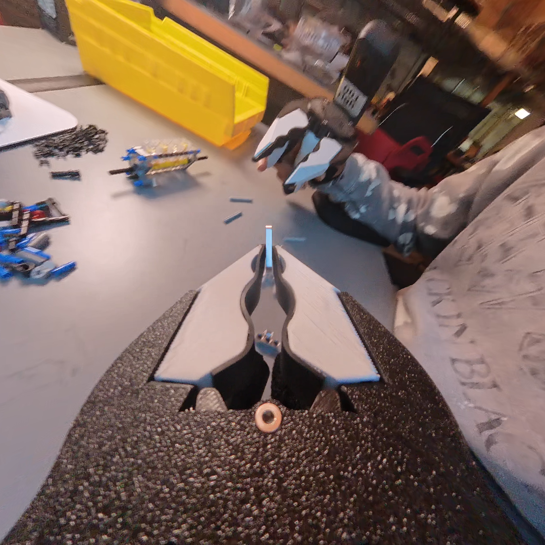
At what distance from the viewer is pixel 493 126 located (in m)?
4.741

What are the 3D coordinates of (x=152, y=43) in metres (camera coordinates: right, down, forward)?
(-0.181, -0.346, 0.345)

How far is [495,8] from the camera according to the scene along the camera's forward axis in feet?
13.211

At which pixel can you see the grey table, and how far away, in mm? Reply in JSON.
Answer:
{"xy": [123, 295], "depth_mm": 185}

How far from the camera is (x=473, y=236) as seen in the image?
0.296m

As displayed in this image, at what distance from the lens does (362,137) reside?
1072 millimetres

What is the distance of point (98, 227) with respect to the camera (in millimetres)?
215

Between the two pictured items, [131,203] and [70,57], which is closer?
[131,203]

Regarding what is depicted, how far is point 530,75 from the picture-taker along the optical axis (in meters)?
4.319

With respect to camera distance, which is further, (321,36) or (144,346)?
(321,36)

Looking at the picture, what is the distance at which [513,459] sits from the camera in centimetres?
17.0

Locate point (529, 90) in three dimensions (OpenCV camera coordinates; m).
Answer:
(4.969, -3.520, 4.421)

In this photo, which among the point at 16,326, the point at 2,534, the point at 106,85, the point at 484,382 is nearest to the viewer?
the point at 2,534

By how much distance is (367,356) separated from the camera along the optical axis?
0.070 m

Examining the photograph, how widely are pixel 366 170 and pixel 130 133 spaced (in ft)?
1.206

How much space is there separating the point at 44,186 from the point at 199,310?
0.251 meters

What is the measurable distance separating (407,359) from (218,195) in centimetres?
32.2

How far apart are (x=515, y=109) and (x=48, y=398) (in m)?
7.441
